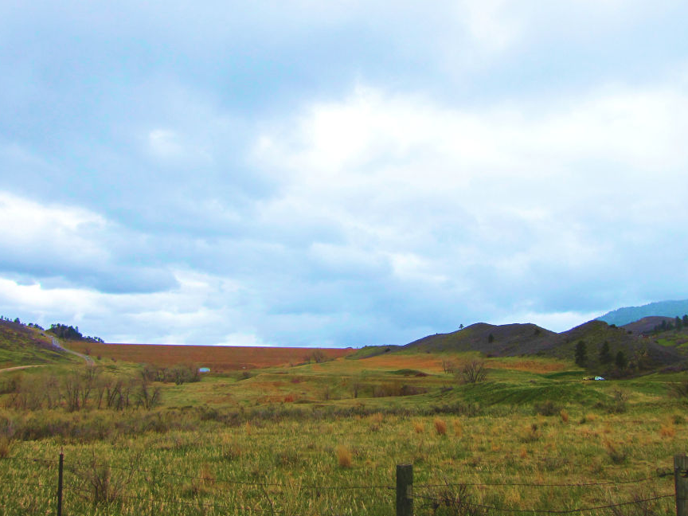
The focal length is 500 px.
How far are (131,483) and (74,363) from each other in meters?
9.15

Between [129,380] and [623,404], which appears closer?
[623,404]

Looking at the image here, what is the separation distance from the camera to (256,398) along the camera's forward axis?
43279 millimetres

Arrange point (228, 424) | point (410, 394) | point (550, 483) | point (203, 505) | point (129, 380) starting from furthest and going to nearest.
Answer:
point (410, 394)
point (129, 380)
point (228, 424)
point (550, 483)
point (203, 505)

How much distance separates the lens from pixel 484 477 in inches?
503

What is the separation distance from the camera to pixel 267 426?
24.7m

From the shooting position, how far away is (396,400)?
1632 inches

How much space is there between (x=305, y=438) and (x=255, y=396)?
84.5ft

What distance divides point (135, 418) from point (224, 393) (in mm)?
20932

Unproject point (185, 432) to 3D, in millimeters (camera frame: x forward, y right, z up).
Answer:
(21628, -6637, -7339)

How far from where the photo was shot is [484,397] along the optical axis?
1460 inches

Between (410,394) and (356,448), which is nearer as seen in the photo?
(356,448)

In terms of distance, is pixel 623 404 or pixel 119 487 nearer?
pixel 119 487

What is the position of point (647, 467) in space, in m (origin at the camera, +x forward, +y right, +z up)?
(13.72, 8.42, -5.79)

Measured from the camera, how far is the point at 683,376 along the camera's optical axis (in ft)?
137

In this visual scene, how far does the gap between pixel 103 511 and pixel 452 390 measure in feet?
125

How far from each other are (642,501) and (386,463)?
771cm

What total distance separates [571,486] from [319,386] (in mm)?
50361

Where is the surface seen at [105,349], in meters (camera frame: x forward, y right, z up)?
(80.98, -37.32, -14.31)

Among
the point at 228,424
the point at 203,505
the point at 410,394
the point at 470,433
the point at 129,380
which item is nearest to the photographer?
the point at 203,505

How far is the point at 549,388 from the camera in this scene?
34.2 metres

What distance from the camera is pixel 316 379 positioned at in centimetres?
6590

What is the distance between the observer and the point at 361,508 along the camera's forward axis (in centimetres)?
958
